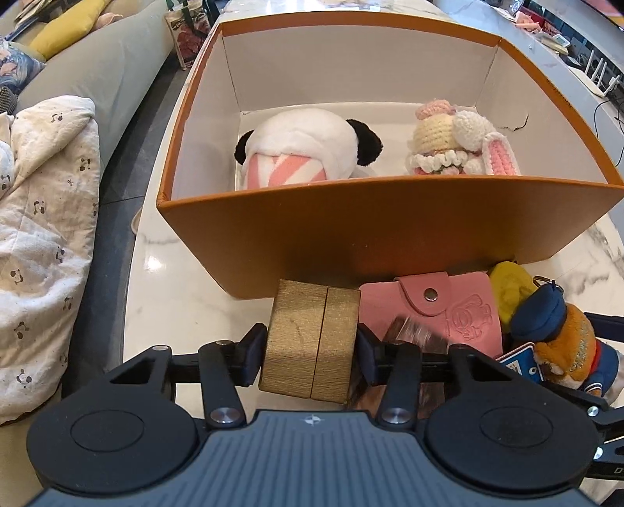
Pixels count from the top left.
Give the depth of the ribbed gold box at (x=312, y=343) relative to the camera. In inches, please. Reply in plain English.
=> From the lens, the ribbed gold box at (x=312, y=343) is about 5.1 in away.
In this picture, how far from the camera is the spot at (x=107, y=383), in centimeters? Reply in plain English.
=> The distance between the lens and the spot at (x=107, y=383) is 6.3 cm.
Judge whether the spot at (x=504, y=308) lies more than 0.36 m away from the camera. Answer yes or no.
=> no
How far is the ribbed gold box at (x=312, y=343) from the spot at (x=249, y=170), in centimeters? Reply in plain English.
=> The ribbed gold box at (x=312, y=343) and the spot at (x=249, y=170) are 11.1 cm apart.
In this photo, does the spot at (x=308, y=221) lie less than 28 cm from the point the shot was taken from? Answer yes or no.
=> yes
